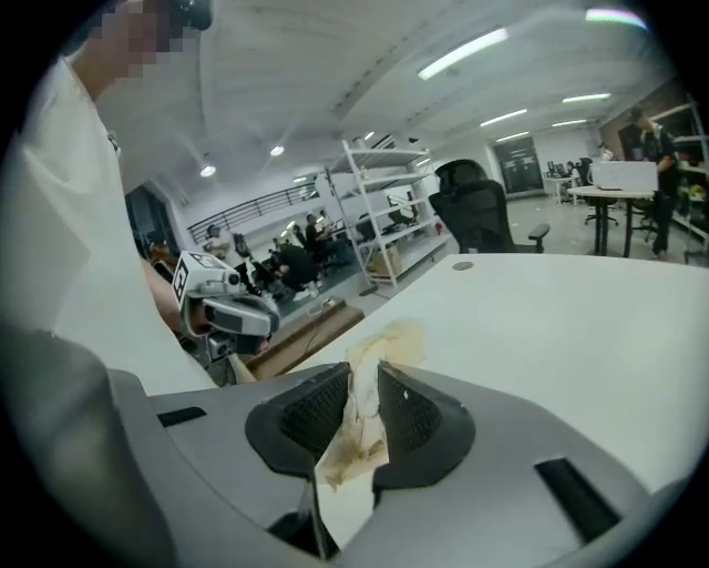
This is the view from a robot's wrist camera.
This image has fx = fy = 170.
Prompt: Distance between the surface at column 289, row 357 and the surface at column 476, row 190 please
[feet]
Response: 6.3 feet or so.

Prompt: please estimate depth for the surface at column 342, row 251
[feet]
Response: That's 11.0 feet.

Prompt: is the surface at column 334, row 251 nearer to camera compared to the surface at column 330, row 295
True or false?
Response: false

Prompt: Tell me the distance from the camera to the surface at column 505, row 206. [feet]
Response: Approximately 1.9 feet.

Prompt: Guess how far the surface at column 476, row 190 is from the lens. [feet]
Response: Close to 2.1 feet.

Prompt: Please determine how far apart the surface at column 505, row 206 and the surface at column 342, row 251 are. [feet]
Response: ~9.7 feet

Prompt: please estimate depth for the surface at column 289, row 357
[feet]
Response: Close to 4.9 feet.

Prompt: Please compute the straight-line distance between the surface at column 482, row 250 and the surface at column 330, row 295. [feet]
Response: Best guess: 6.4 feet.

